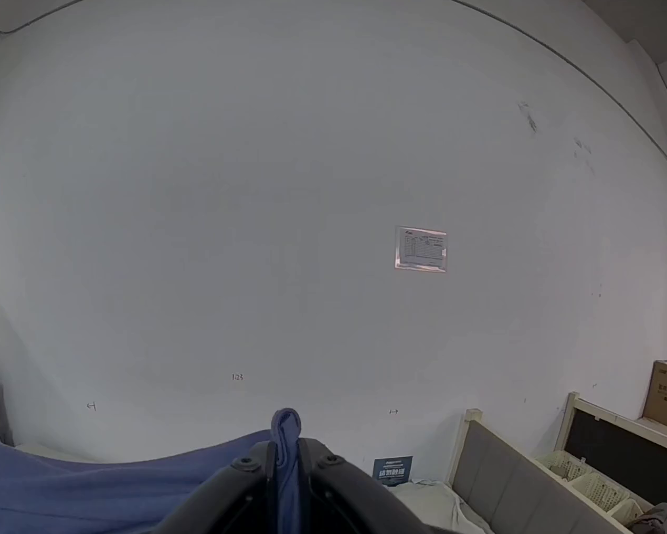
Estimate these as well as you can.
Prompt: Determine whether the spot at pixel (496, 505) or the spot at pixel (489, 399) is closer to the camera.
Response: The spot at pixel (496, 505)

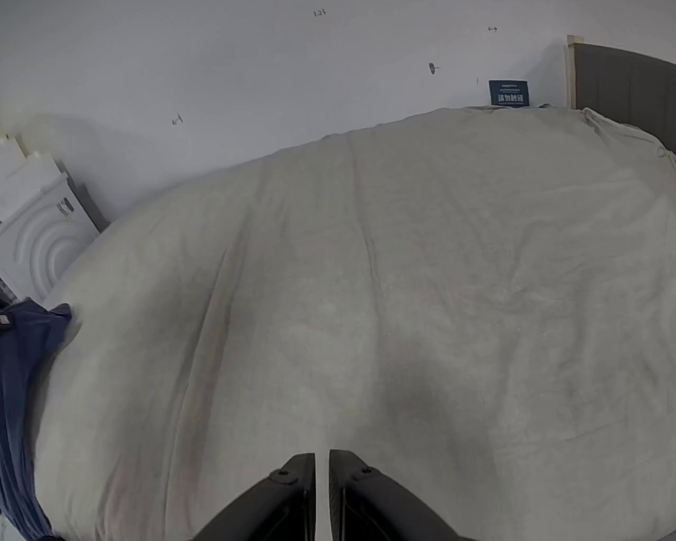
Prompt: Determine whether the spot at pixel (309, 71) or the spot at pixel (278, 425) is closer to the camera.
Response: The spot at pixel (278, 425)

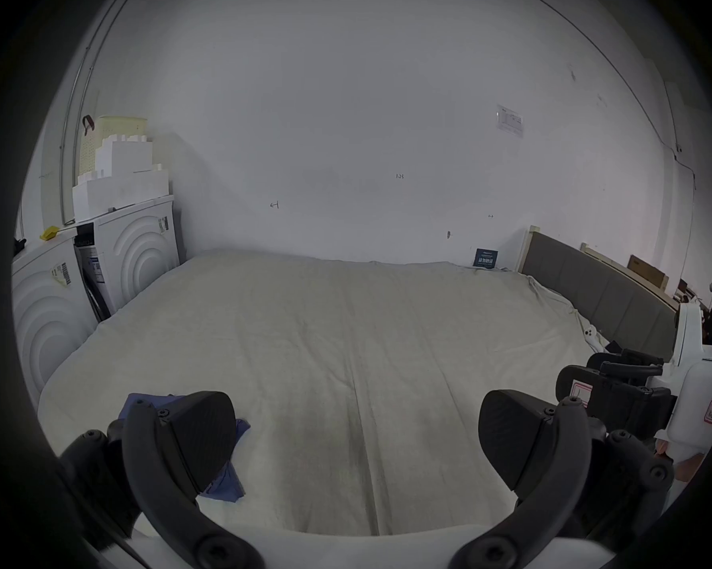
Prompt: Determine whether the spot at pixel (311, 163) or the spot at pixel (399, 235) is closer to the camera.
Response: The spot at pixel (311, 163)

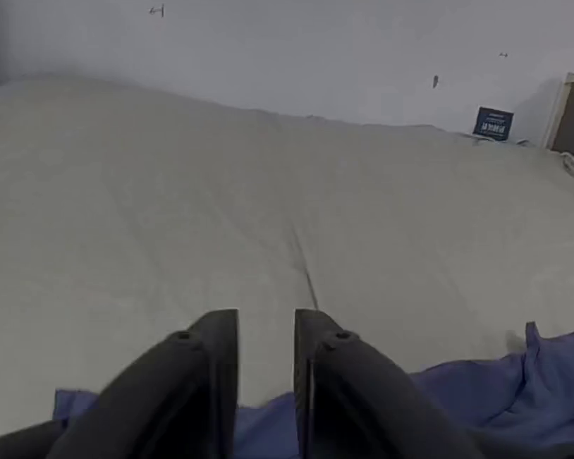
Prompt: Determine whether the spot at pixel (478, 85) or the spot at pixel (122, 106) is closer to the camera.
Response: The spot at pixel (122, 106)

